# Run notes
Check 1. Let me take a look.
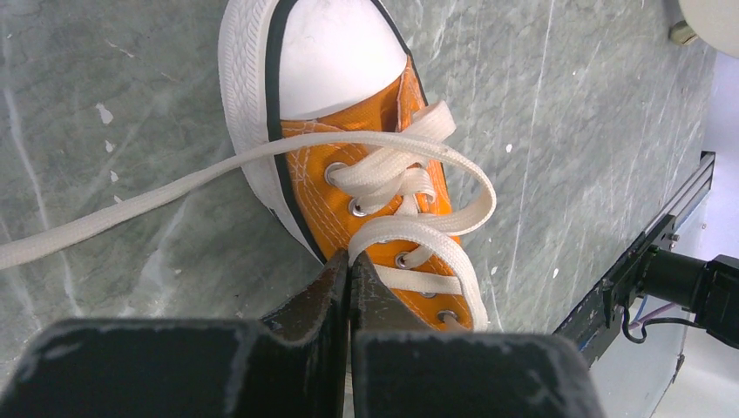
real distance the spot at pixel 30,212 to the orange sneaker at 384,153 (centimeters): 11.8
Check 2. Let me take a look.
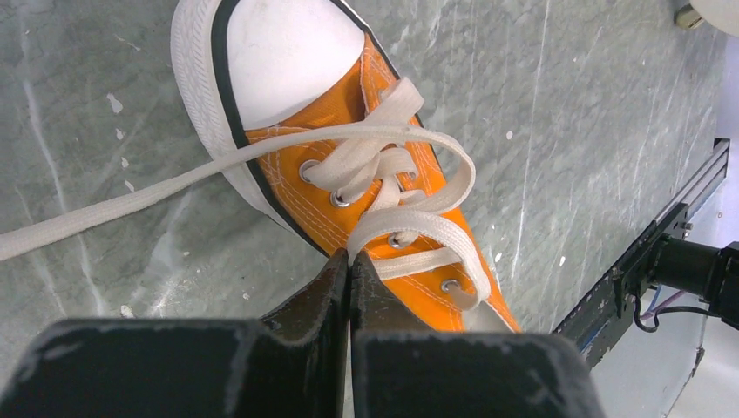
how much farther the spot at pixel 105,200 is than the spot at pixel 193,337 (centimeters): 10.7
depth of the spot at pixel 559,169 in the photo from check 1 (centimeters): 32.1
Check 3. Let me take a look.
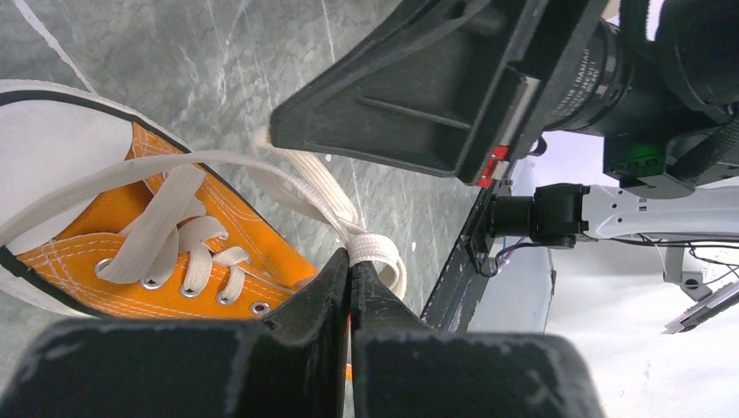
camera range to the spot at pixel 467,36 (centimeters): 14.1
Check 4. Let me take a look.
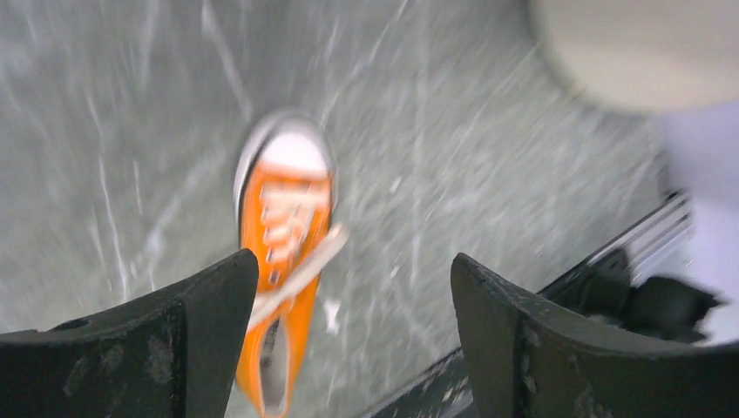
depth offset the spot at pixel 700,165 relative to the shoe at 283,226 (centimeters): 31.2
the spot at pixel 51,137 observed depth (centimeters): 27.6
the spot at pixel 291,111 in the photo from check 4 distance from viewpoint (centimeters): 35.0
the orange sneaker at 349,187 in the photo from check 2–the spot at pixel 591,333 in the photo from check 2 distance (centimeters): 42.5
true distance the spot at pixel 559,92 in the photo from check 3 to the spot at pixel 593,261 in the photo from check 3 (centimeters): 108.0
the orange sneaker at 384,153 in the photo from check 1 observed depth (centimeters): 13.1
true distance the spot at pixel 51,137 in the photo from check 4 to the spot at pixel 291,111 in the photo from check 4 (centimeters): 18.3
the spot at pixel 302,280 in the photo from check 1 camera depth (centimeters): 19.1
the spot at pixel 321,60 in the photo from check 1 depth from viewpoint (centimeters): 12.3
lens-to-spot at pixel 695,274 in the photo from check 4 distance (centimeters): 70.3
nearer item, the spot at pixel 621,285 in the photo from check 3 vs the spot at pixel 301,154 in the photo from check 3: spot at pixel 301,154 in the photo from check 3
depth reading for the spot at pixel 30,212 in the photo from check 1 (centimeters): 12.1
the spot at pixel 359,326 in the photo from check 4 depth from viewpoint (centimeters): 40.5
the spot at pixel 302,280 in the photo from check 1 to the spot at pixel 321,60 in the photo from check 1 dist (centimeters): 11.0
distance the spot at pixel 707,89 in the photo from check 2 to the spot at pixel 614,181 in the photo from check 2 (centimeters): 26.2
